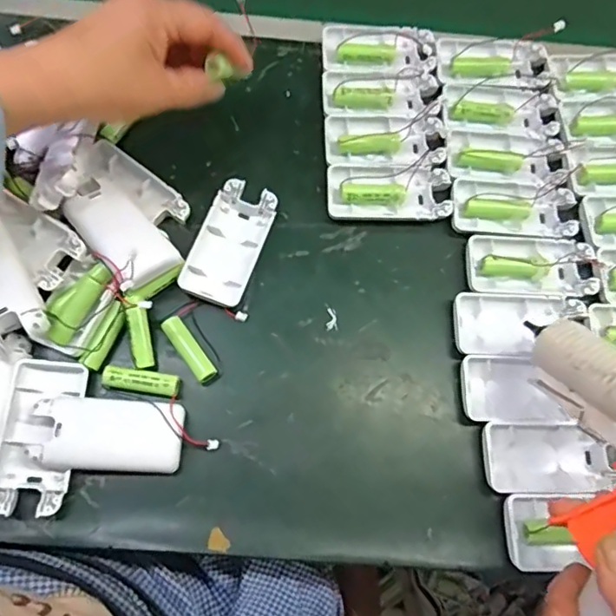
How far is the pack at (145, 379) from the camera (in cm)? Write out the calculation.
Endpoints: (101, 375), (179, 388)
Actual span ≈ 5.4 cm
Apparent span = sqrt((179 - 101)^2 + (388 - 375)^2) = 79 px
Focal length ≈ 540 px
Distance from the camera = focal length * actual span / apparent span = 540 * 5.4 / 79 = 36.9 cm
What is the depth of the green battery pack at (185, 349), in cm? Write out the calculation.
Endpoints: (167, 319), (210, 380)
Actual span ≈ 5.2 cm
Apparent span = sqrt((210 - 167)^2 + (380 - 319)^2) = 75 px
Distance from the camera = focal length * actual span / apparent span = 540 * 5.2 / 75 = 37.4 cm
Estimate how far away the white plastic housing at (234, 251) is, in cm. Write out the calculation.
Endpoints: (245, 181), (197, 297)
Actual span ≈ 9.3 cm
Apparent span = sqrt((245 - 197)^2 + (297 - 181)^2) = 126 px
Distance from the camera = focal length * actual span / apparent span = 540 * 9.3 / 126 = 39.9 cm
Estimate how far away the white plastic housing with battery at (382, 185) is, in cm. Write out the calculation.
Endpoints: (326, 199), (451, 182)
Actual span ≈ 9.8 cm
Apparent span = sqrt((451 - 326)^2 + (199 - 182)^2) = 126 px
Distance from the camera = focal length * actual span / apparent span = 540 * 9.8 / 126 = 42.0 cm
